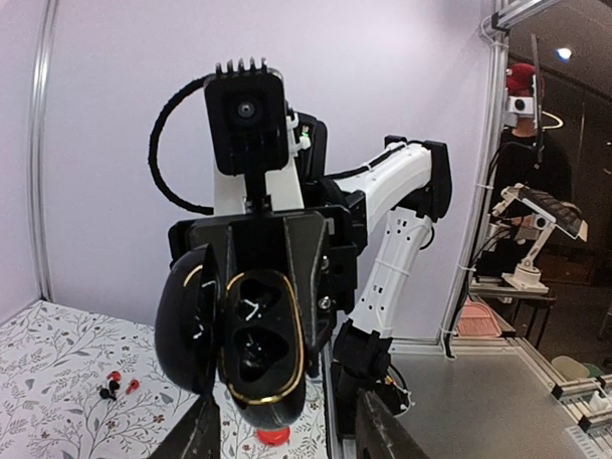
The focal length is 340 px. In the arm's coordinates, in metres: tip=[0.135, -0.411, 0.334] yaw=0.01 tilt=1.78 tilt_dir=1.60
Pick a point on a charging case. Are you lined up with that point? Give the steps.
Charging case: pixel (260, 339)
Spot straight below the gripper: (288, 408)
Gap right in the image ≈ -0.010 m
Gap up in the image ≈ 0.007 m
Image right, in the arm's axes = (cos(yaw), sin(yaw)) = (cos(0.01), sin(0.01)) = (1.000, 0.010)
Image up, in the arm's axes = (-sin(yaw), cos(yaw)) = (-0.010, 1.000)
Move = gap right × image right + gap up × image up = -0.010 × (1.000, 0.010) + 0.007 × (-0.010, 1.000) = (-0.010, 0.007) m
Goal = tip + move = (0.135, -0.411) + (-0.010, 0.007) = (0.125, -0.404) m
Distance to move = √((-0.010)² + 0.007²) = 0.012 m
Lined up (within 0.02 m)? 0.012 < 0.02, so yes
